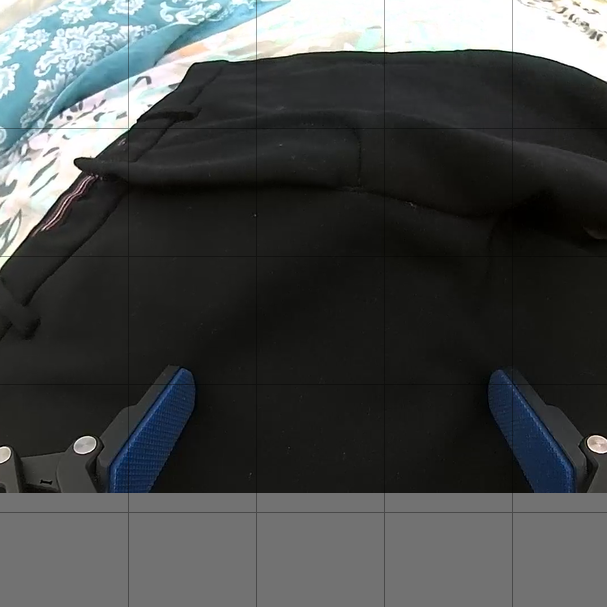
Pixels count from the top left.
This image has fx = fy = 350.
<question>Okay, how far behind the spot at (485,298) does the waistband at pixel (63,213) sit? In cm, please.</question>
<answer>About 7.6cm.</answer>
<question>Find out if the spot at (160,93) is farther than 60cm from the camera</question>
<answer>no</answer>
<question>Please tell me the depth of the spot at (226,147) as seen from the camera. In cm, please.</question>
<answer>About 15.2cm from the camera.</answer>
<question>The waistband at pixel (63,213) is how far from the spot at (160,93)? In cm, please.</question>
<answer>Approximately 17.7cm.</answer>
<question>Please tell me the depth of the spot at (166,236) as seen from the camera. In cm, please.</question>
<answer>Roughly 13.3cm.</answer>
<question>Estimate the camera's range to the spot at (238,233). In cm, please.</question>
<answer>Somewhere near 12.4cm.</answer>
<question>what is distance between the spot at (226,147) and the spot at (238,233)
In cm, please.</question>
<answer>I'd say 5.0cm.</answer>
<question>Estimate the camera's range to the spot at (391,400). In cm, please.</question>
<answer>About 8.5cm.</answer>
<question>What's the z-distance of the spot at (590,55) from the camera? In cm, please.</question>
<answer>About 28.4cm.</answer>
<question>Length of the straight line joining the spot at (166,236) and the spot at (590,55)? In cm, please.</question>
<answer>About 51.0cm, straight-line.</answer>
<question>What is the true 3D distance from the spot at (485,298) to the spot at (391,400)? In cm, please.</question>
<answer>Best guess: 4.4cm.</answer>
